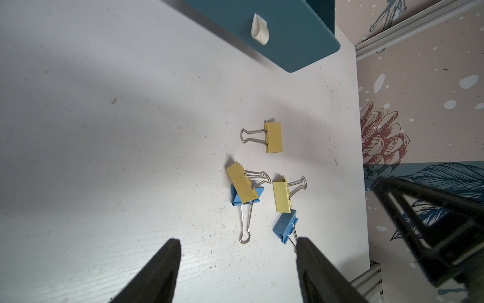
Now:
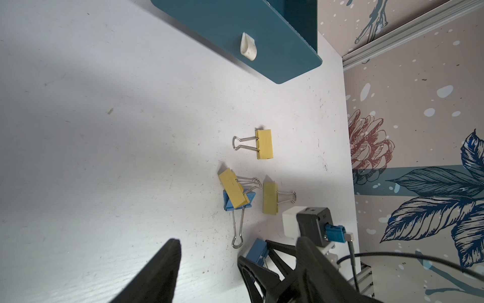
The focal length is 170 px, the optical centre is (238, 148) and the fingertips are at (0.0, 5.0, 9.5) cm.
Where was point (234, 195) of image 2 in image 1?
[242, 189]
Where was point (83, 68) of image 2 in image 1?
[85, 55]
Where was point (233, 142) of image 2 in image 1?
[241, 134]
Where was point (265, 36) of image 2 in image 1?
[279, 18]
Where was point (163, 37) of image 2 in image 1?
[168, 23]
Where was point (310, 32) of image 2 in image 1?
[328, 12]
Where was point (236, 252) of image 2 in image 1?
[243, 247]
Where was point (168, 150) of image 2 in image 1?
[173, 142]
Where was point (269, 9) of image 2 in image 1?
out of view
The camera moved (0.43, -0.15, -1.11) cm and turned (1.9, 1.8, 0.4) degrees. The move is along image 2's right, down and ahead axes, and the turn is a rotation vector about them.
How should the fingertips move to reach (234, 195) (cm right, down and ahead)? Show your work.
Same point in image 1: (242, 189)
Lens distortion: small
Without the rotation = (242, 189) rotated by (-1.9, -1.8, -0.4) degrees = (237, 195)
Shift in x = 237 - 234 = 3 px, too small to triangulate
Depth by eye ≈ 23.7 cm
Right of the camera ≈ -0.6 cm
Down from the camera ≈ 6.2 cm
Offset = (right, down, depth) - fingertips = (-0.6, 6.2, 23.7) - (0.0, 5.0, 9.5) = (-0.6, 1.2, 14.2) cm
Would the fingertips close on that exact spot? no
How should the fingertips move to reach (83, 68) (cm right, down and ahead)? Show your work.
Same point in image 1: (85, 55)
Lens distortion: small
Without the rotation = (85, 55) rotated by (-1.9, -1.8, -0.4) degrees = (77, 61)
Shift in y = 61 - 68 = -7 px, too small to triangulate
Depth by eye ≈ 17.7 cm
Right of the camera ≈ -16.3 cm
Down from the camera ≈ -7.8 cm
Offset = (right, down, depth) - fingertips = (-16.3, -7.8, 17.7) - (0.0, 5.0, 9.5) = (-16.3, -12.8, 8.2) cm
Would the fingertips close on that exact spot? no
